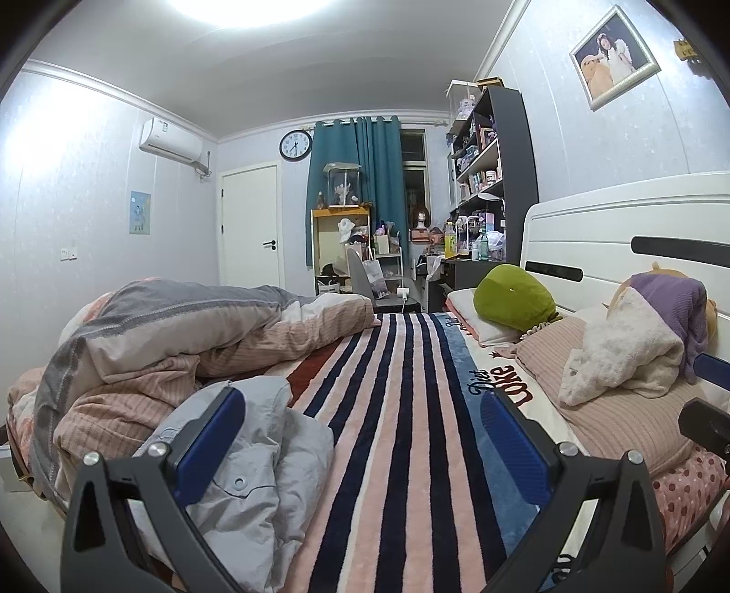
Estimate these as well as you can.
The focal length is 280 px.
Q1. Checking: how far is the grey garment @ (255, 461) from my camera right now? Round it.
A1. 0.3 m

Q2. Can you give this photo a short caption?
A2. A lived-in bedroom with a striped bedspread

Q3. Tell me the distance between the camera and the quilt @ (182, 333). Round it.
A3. 0.5 m

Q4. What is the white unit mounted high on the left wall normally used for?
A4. Cooling or heating the room

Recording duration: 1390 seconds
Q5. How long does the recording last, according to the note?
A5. 1390 seconds

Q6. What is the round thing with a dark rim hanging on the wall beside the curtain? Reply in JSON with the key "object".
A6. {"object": "wall clock"}

